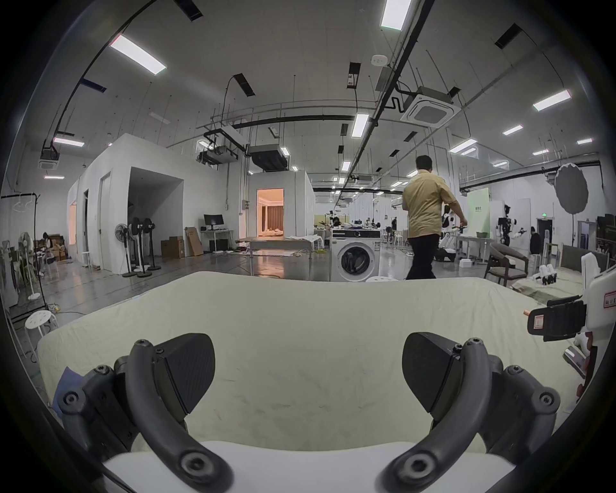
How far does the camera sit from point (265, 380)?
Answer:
303 mm.
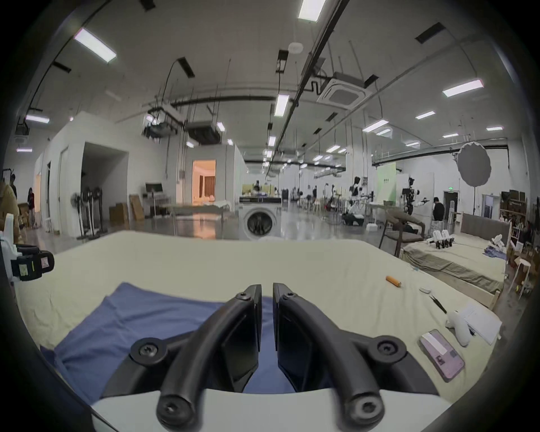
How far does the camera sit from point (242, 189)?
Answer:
7484 mm.
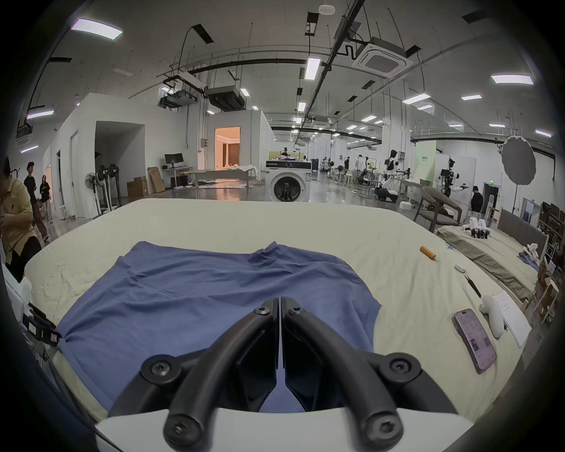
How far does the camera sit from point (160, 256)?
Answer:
388 mm.
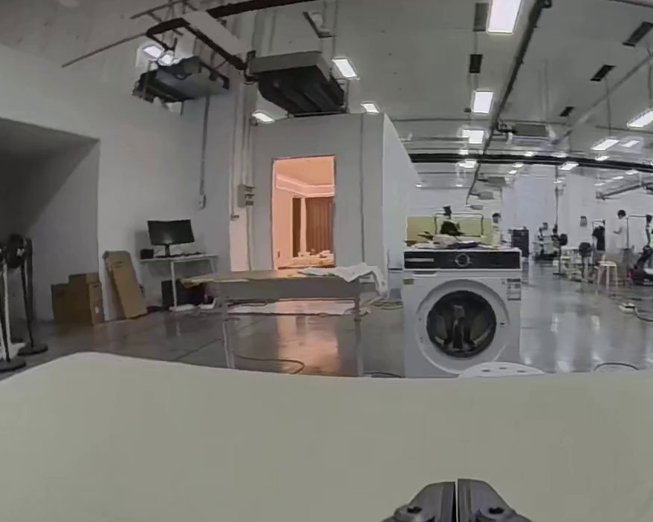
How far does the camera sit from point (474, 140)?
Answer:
8580 mm.
